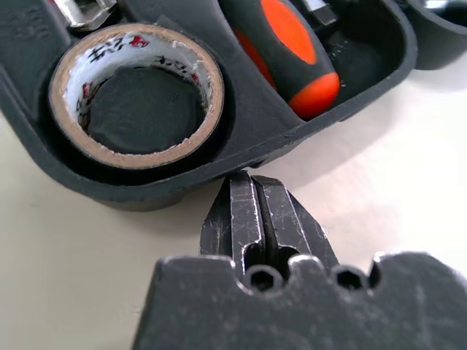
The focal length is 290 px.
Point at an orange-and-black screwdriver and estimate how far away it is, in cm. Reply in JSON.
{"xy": [274, 34], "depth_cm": 11.0}
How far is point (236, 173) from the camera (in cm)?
8.8
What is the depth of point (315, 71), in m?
0.112
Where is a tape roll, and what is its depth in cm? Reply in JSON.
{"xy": [136, 45], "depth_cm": 10.5}
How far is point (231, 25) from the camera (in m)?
0.115
